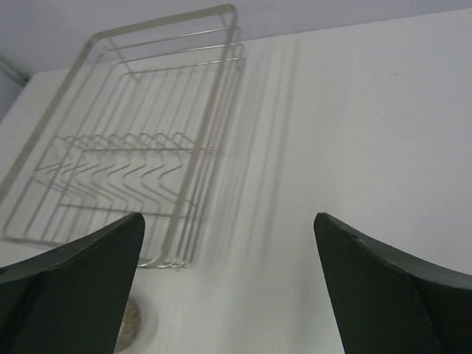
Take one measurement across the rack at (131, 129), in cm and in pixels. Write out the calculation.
Physical size ≈ 30.1 cm
Edge pixels: (49, 105), (221, 148)
Size in the image = √((221 - 49)² + (148 - 105)²) = 177 px
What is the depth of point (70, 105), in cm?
66.1
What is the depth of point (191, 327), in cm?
34.3
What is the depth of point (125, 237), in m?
0.124
